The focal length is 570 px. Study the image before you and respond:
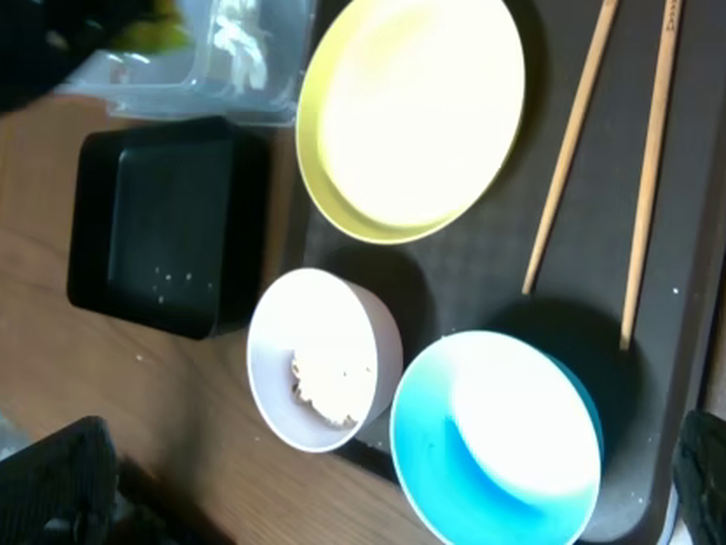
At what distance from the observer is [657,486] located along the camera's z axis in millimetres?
281

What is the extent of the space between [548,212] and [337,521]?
26.7 centimetres

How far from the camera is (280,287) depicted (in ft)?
1.321

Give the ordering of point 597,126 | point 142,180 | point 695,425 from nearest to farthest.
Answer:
point 695,425, point 597,126, point 142,180

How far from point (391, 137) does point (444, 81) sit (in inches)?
2.08

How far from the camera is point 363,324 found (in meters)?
0.392

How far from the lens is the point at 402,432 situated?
1.127ft

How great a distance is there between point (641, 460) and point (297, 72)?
36.2cm

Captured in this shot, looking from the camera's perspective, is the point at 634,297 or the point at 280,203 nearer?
the point at 634,297

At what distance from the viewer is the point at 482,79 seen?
0.348m

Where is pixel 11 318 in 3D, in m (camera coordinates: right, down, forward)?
(-0.495, 0.065, 0.815)

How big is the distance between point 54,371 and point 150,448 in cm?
23.0

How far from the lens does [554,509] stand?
0.311 metres

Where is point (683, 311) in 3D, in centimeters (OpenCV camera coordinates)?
(16.0, 2.0, 27.6)

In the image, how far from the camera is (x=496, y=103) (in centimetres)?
34.1

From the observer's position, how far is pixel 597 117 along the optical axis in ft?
1.001

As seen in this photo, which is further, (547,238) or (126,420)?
(126,420)

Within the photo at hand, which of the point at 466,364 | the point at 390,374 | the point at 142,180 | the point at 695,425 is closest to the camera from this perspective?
the point at 695,425

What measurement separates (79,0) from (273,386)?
0.275 metres

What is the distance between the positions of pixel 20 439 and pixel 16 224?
0.296 metres

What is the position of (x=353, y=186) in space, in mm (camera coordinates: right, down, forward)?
(-7, -63, 414)

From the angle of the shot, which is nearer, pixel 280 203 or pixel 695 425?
pixel 695 425

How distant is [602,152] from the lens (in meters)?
0.303
